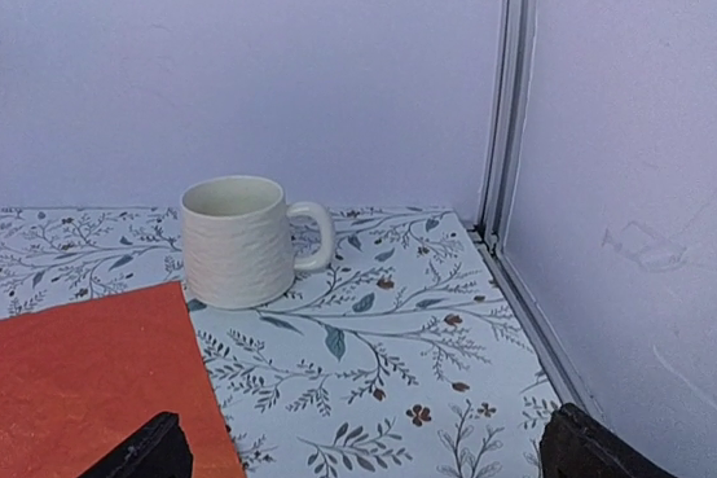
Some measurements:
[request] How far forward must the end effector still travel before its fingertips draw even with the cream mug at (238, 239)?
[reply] About 224 millimetres along the axis.
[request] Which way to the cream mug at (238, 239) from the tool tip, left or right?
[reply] My answer: left.
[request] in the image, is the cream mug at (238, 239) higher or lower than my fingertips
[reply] The cream mug at (238, 239) is higher in the image.
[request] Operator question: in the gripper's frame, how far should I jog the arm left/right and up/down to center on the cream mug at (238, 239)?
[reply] Go 93 millimetres left and 69 millimetres down.
